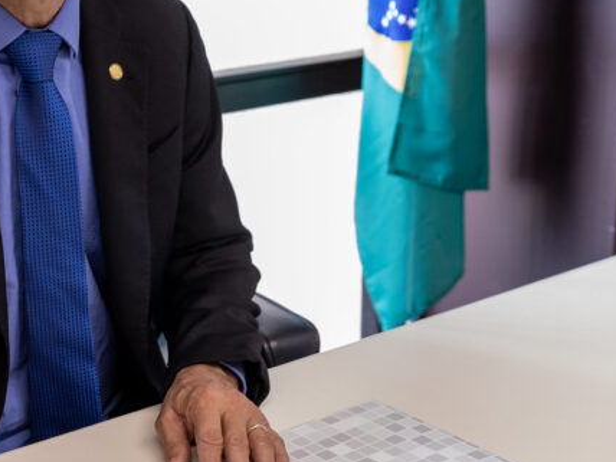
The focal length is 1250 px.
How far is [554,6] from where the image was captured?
8.67 ft

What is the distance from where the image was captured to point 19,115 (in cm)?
138

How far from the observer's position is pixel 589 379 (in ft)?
4.54

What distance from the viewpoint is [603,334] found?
150 cm

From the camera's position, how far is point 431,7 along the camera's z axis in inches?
98.4

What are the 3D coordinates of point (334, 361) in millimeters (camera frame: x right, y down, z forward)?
(29, 148, 1416)

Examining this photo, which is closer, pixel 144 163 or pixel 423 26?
pixel 144 163

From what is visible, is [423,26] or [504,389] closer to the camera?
[504,389]

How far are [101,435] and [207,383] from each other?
12 centimetres

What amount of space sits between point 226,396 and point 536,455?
30 centimetres

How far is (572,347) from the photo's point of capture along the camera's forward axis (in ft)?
4.80

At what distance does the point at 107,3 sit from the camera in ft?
5.01

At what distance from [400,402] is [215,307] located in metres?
0.25

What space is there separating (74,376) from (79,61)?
1.22ft

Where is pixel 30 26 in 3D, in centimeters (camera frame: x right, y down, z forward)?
(-32, -23, 140)

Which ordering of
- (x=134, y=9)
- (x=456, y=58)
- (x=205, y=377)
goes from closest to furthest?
(x=205, y=377) → (x=134, y=9) → (x=456, y=58)

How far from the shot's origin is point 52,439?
1.20 meters

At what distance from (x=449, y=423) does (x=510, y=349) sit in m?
0.21

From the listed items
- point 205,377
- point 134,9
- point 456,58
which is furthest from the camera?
point 456,58

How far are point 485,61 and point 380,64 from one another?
212mm

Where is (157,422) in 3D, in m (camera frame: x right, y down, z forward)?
(-0.15, 0.19, 1.24)

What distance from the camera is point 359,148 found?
2.73 m

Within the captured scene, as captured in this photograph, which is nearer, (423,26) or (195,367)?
(195,367)
